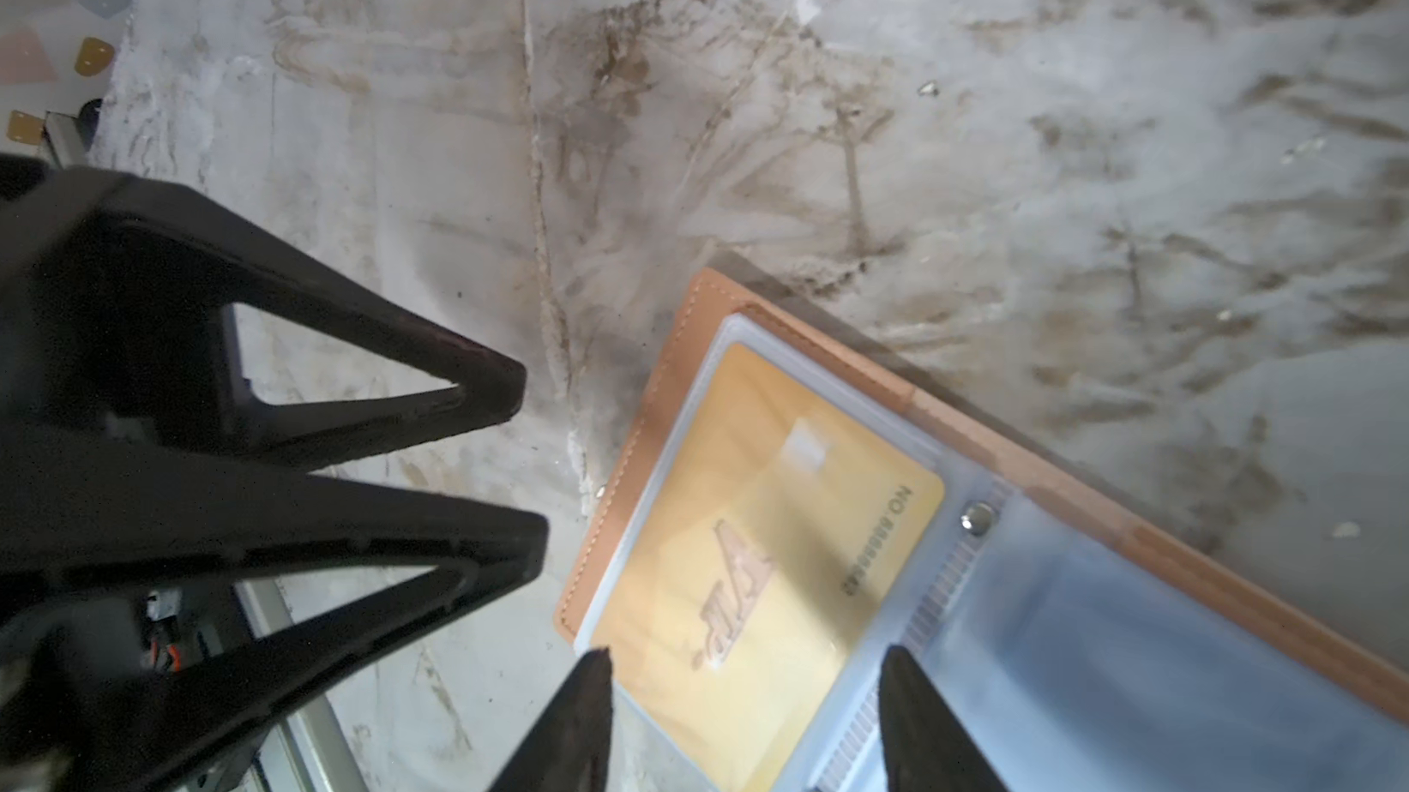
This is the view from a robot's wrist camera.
**Can I get the width of the gold credit card? A rough figure will do. Write numbers in words.**
six centimetres

**how far between the gold credit card at column 794, row 507 and the metal rivet at column 977, row 514
A rough figure will do. Write numbers in words.**
four centimetres

**What's the end-to-end length of the gold credit card? A rough figure will do. Write numbers in words.**
nine centimetres

